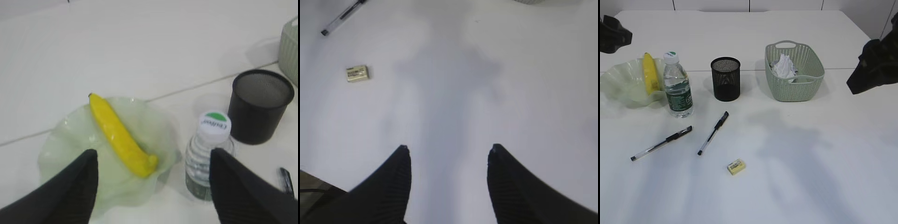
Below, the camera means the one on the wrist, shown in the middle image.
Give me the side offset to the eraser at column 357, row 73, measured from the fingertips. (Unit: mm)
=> 139 to the left
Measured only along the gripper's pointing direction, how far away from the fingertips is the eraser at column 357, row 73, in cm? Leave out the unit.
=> 26.0
